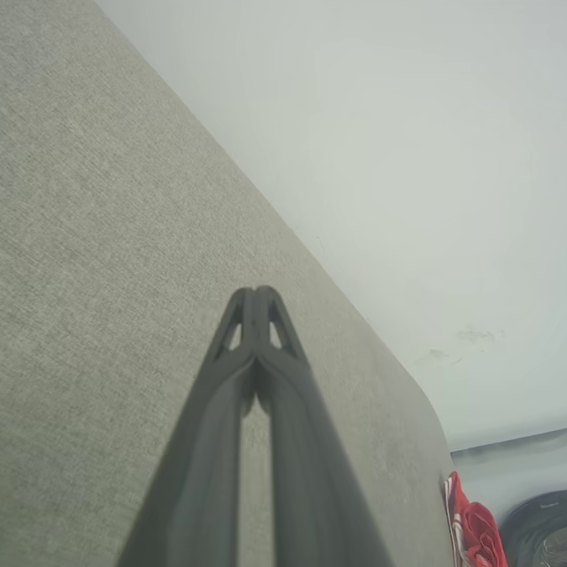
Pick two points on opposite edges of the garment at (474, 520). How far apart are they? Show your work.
Actual span ≈ 5.7 cm
Endpoints: (451, 526), (493, 516)
Span in the image = √((493 - 451)² + (526 - 516)²) = 43 px
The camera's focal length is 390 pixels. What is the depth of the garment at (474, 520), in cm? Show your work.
Depth = focal length × actual span / span in the image = 390 × 5.7 / 43 = 51.7 cm
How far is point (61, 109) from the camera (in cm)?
24.2
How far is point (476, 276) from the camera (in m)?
0.75
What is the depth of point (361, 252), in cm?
73.4
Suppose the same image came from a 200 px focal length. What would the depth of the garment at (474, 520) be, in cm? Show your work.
Depth = focal length × actual span / span in the image = 200 × 5.7 / 43 = 26.5 cm
